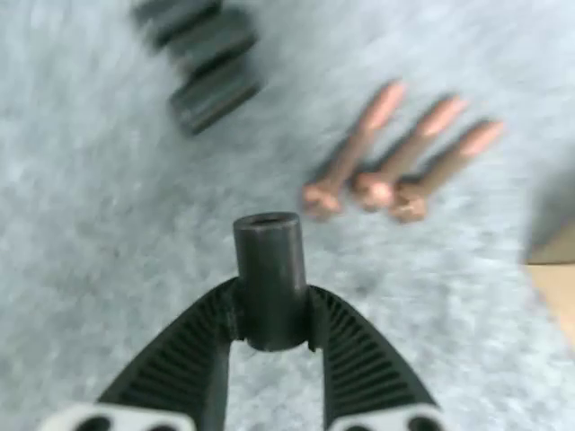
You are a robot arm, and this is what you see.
The surface at column 434, row 108 or the surface at column 297, row 250, which one's closer? surface at column 297, row 250
What depth does the camera see the surface at column 456, row 273 at? Use cm. Just the number. 19.4
Of the two, the surface at column 116, row 410 and the surface at column 135, row 229, which one is farther back? surface at column 135, row 229
Distance of the surface at column 552, row 118 from the lens? Use cm. Just the number. 21.6
How far off is the surface at column 175, row 406 from whoever took this picture? Use cm. Just the number. 7.9
I need the actual distance from the surface at column 456, row 273 to the surface at column 297, row 250, not the on-screen one. Use cm. Just the number. 11.1
